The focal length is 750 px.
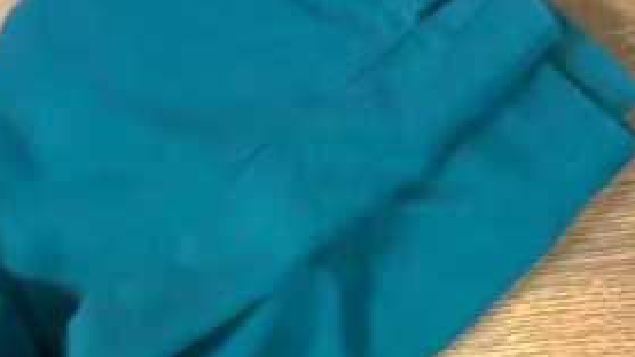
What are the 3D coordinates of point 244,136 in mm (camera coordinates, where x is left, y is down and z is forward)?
(25, -15, 276)

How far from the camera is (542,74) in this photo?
23.7 cm

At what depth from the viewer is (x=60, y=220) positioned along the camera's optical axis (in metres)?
0.32

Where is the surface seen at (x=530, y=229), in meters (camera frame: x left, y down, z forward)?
(-0.071, 0.017, 0.240)

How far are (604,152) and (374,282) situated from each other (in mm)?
91

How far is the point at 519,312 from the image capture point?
0.827 ft

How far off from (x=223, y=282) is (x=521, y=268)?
4.11 inches

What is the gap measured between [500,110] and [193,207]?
4.66 inches

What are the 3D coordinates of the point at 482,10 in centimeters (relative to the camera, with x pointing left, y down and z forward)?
(-5.3, -5.4, 23.9)

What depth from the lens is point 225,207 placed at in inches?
10.87

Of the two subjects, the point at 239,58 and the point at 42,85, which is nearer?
the point at 239,58

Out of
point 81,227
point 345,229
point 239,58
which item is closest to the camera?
point 345,229

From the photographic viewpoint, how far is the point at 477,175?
0.810 feet

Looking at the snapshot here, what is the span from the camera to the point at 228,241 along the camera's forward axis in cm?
27.2

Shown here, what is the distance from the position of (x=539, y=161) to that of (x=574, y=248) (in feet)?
0.11

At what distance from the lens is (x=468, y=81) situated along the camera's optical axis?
0.786 ft

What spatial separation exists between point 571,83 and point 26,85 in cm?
21.4

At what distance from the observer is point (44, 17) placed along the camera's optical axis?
31.5 cm

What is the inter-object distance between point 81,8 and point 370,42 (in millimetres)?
122

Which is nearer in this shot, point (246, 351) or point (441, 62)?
point (441, 62)

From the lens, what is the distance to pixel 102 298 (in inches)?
11.42

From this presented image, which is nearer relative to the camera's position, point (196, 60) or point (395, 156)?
point (395, 156)

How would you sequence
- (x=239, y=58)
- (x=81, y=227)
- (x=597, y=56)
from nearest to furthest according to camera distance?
(x=597, y=56), (x=239, y=58), (x=81, y=227)
